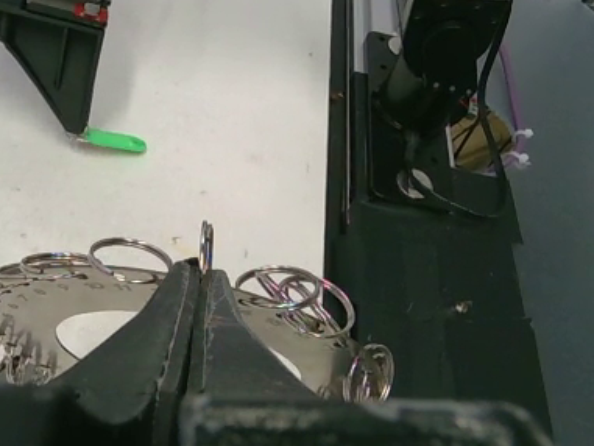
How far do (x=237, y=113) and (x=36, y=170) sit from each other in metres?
0.17

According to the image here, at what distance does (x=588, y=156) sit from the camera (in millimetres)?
593

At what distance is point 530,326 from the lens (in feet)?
1.53

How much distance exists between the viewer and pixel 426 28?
17.18 inches

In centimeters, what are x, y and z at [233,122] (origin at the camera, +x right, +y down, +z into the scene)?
(-5.3, -8.2, 49.6)

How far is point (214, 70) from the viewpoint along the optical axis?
52.3 centimetres

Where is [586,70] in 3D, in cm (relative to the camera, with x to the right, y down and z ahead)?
(30.0, -15.9, 67.2)

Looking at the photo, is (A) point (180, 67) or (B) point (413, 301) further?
(A) point (180, 67)

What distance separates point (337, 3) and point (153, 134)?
26.6 cm

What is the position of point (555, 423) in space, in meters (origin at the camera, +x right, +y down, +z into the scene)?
(0.169, 0.132, 0.428)

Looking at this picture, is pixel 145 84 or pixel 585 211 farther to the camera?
pixel 585 211

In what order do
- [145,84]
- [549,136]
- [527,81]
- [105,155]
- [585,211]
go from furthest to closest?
[527,81] → [549,136] → [585,211] → [145,84] → [105,155]

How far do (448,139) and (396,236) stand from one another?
0.386ft

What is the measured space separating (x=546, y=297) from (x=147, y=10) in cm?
41.1

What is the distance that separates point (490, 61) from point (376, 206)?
0.445 feet

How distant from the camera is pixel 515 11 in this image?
699 mm

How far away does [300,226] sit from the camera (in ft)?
1.50

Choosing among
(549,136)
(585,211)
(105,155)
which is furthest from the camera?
(549,136)

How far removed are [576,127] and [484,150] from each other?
0.12m

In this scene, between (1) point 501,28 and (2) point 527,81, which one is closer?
(1) point 501,28

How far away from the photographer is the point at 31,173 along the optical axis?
415mm

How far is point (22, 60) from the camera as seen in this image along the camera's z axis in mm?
378

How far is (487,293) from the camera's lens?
471mm
